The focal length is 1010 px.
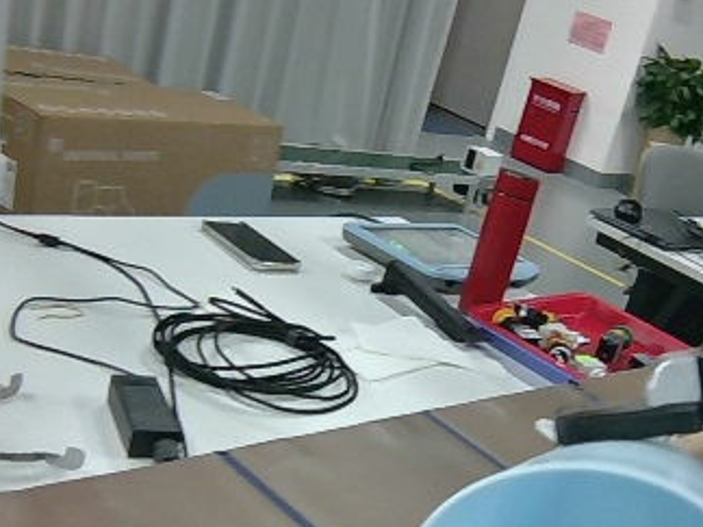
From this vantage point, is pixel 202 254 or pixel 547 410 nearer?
pixel 547 410

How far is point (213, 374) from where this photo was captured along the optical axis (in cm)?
107.5

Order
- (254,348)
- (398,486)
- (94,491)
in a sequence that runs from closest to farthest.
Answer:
(94,491)
(398,486)
(254,348)

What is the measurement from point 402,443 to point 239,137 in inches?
102.17

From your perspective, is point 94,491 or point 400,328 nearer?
point 94,491

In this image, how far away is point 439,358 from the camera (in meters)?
1.285

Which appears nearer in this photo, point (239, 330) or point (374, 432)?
point (374, 432)

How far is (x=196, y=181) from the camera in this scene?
3.332 m

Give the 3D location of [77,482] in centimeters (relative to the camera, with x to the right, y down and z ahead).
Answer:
(-19.3, 15.6, 72.3)

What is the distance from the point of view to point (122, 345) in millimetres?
1110

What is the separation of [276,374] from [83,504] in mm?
428

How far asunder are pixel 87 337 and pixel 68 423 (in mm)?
188

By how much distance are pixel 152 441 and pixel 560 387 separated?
46.0 cm

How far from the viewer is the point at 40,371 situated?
101.1cm

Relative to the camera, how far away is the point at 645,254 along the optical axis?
7.172ft

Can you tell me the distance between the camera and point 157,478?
2.472ft

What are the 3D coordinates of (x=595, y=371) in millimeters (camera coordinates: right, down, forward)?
(320, 142, 1293)

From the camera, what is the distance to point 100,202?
10.188ft

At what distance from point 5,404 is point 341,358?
39.5 centimetres

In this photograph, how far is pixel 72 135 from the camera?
2957mm

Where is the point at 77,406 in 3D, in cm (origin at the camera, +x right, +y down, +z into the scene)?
(-25.6, 13.5, 96.6)

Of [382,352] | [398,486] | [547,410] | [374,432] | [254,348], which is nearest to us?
[398,486]

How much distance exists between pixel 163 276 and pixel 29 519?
0.662 m
